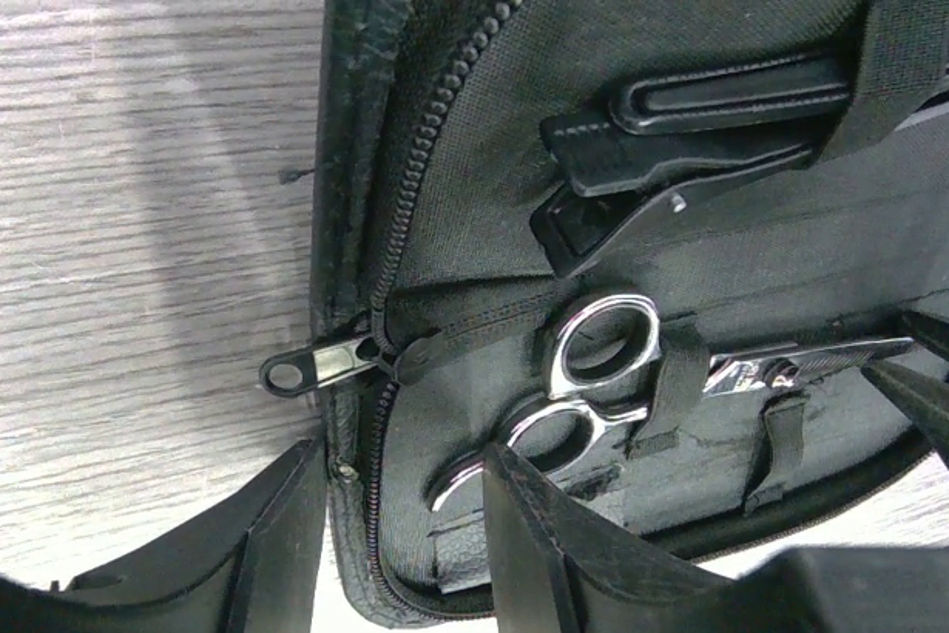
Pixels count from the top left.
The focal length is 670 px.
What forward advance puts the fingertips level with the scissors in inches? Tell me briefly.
1.3 inches more.
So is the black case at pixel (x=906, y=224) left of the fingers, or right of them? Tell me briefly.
Going by the photo, right.
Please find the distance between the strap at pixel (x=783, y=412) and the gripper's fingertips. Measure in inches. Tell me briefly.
Distance is 4.7 inches.
